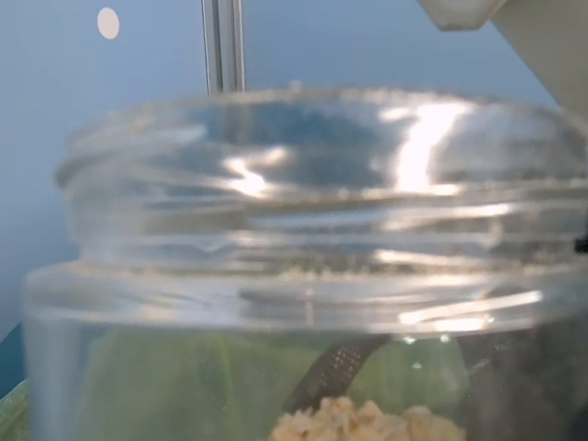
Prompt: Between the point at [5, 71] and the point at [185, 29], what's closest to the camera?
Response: the point at [5, 71]

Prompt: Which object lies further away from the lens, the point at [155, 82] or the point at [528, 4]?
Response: the point at [155, 82]

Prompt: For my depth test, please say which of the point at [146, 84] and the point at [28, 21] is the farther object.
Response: the point at [146, 84]

